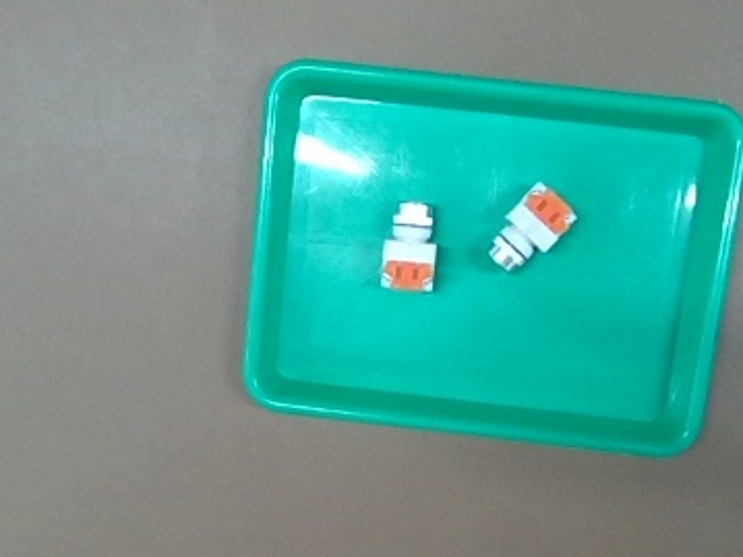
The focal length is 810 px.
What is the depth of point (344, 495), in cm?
62.8
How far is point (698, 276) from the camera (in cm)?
57.7
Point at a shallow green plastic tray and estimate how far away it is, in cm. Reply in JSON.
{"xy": [582, 346], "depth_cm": 60.1}
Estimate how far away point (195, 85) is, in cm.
58.3
